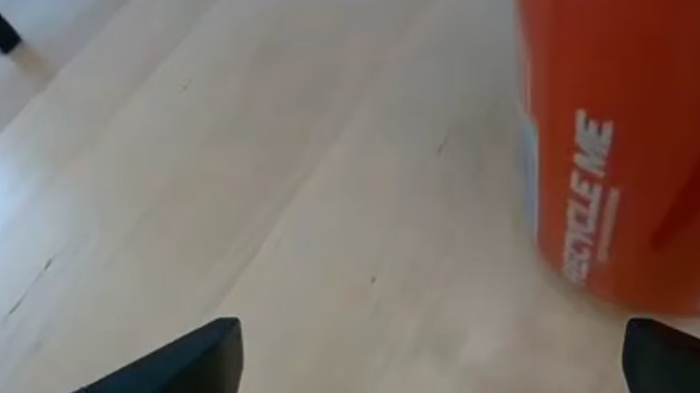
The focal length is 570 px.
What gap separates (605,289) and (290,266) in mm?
84

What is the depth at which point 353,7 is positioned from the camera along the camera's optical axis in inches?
8.77

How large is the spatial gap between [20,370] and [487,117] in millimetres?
158

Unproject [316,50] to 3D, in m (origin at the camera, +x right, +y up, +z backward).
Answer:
(-0.012, 0.053, -0.214)

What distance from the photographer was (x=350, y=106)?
193 mm

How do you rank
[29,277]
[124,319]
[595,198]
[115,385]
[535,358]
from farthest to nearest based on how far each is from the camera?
[29,277]
[124,319]
[535,358]
[595,198]
[115,385]

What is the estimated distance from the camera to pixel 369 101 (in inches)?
7.55

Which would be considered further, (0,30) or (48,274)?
(0,30)

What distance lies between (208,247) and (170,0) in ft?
0.451

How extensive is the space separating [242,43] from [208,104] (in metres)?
0.032

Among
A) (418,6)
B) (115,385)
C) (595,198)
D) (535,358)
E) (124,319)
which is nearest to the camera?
(115,385)

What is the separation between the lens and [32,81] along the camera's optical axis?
25.3 cm

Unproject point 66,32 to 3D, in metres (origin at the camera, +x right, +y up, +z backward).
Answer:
(-0.128, 0.074, -0.269)

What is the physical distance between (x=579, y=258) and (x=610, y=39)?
0.179ft

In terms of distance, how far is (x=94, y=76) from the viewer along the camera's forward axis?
0.243 metres

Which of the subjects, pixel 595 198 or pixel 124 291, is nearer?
pixel 595 198

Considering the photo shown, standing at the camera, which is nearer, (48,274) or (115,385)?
(115,385)

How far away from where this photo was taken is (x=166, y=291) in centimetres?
16.9

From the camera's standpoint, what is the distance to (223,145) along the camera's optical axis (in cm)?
19.9

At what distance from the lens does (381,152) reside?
17.8 cm

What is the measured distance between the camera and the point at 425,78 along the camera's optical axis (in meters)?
0.191

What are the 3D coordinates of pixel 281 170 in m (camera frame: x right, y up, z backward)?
(-0.022, 0.008, -0.185)

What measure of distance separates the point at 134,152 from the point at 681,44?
0.180m
